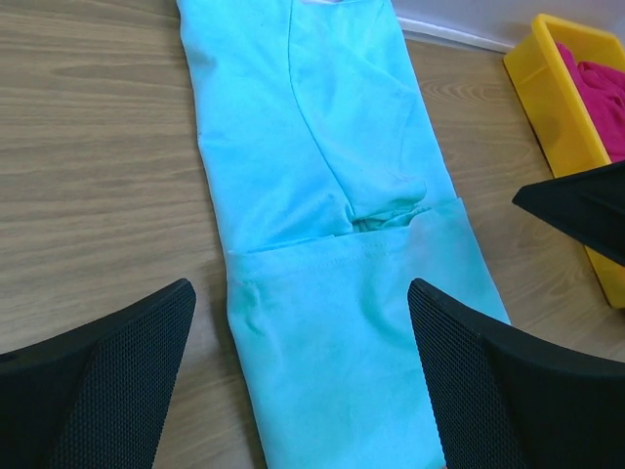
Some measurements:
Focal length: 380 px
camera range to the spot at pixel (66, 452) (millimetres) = 75
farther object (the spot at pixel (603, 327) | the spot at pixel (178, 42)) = spot at pixel (603, 327)
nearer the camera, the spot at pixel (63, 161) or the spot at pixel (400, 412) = spot at pixel (63, 161)
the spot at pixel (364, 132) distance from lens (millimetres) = 303
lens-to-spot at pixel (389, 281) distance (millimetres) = 266
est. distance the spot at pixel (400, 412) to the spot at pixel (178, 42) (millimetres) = 292
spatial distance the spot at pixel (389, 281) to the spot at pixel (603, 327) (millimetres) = 330
